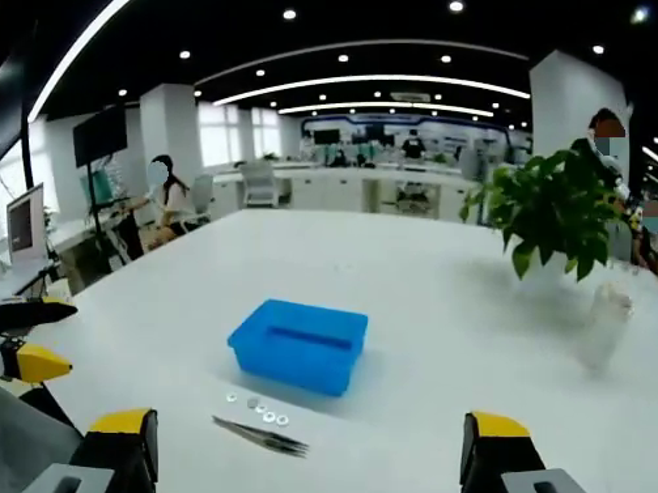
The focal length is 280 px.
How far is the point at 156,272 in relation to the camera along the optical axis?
66.2cm

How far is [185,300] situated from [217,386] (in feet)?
0.894

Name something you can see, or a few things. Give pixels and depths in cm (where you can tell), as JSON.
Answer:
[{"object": "potted green plant", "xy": [554, 212]}, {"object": "blue container", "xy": [296, 343], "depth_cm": 39.5}]

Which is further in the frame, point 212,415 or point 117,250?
point 117,250

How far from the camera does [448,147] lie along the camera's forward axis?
527.2cm

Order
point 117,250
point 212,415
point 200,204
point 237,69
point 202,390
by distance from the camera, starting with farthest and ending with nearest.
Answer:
1. point 237,69
2. point 200,204
3. point 117,250
4. point 202,390
5. point 212,415

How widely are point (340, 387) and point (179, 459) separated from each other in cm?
20.7

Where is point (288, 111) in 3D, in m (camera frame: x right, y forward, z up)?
(-0.856, 5.733, 3.092)

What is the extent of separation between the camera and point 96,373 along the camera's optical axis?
295 millimetres

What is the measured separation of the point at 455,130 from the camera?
507.2 centimetres

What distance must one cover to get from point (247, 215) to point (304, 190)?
177.2 cm

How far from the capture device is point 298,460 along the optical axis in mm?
217

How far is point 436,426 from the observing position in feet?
0.819

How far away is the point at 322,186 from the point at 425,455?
9.078 ft

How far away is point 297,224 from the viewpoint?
3.378 feet

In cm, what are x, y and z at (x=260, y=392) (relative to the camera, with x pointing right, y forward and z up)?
(-8.4, 30.5, -18.3)

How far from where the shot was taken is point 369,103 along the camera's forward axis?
209.61 inches

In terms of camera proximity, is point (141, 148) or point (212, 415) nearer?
point (212, 415)
